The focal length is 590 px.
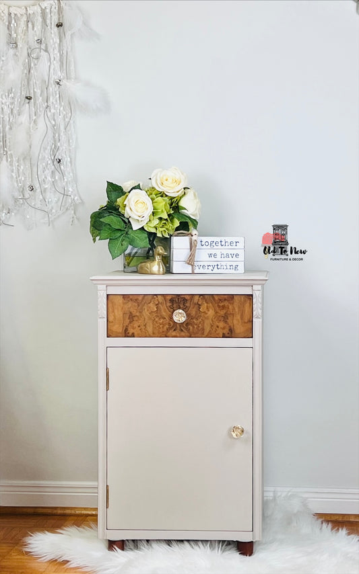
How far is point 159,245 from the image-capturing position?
6.66 ft

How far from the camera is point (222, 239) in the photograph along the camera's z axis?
193cm

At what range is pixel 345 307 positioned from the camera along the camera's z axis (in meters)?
2.25

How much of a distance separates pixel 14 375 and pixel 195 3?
1599 millimetres

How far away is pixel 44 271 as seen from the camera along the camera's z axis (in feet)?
7.57

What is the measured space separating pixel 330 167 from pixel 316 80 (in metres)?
0.33

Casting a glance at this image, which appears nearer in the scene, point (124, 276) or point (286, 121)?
point (124, 276)

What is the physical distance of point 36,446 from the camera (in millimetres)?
2332

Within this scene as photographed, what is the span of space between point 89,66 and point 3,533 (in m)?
1.76

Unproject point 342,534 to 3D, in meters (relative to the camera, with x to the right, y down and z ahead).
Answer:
(0.56, 0.86, 2.04)

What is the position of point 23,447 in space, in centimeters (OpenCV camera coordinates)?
(-62, 64, 233)

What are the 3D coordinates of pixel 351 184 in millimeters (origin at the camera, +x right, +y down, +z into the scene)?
(646, -386, 2219)

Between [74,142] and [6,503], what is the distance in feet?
4.71

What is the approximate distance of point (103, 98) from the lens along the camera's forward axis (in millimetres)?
2240

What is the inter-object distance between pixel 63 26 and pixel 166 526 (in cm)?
183

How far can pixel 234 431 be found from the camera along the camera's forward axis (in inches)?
71.8

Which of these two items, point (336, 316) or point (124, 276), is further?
point (336, 316)

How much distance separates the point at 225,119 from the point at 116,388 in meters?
1.10

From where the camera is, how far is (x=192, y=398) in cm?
184

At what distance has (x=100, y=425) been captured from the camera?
186cm
